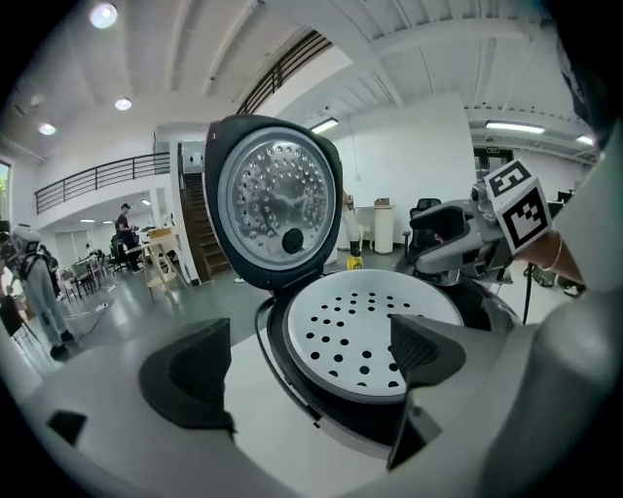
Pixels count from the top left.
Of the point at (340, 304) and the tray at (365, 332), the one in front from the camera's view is the tray at (365, 332).
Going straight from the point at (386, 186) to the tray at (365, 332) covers 103.9 inches.
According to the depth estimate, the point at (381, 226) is 84.4 inches from the camera.
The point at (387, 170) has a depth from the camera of 84.0 inches.
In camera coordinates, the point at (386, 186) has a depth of 87.7 inches.
